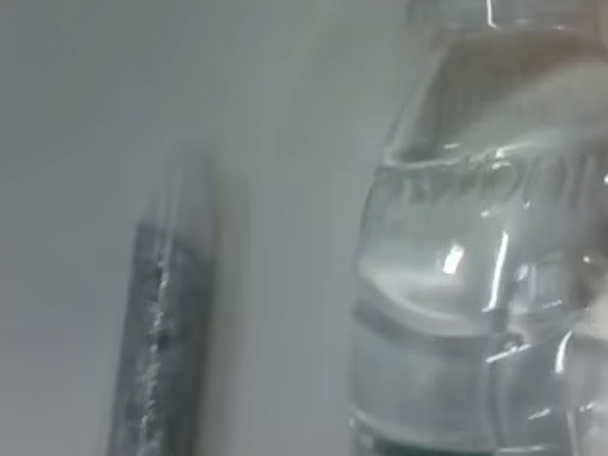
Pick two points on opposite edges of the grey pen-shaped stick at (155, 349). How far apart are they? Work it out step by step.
Physical size ≈ 1.6 cm
Edges: (121, 345), (207, 356)
Size in pixels = √((207 - 121)² + (356 - 345)²) = 87 px
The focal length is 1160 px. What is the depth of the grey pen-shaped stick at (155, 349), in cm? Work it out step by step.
Depth = focal length × physical size / size in pixels = 1160 × 1.6 / 87 = 21.3 cm
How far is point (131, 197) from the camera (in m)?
0.221
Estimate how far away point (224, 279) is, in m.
0.215
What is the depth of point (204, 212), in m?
0.219
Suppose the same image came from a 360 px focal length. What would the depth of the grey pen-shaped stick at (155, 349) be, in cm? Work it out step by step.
Depth = focal length × physical size / size in pixels = 360 × 1.6 / 87 = 6.6 cm
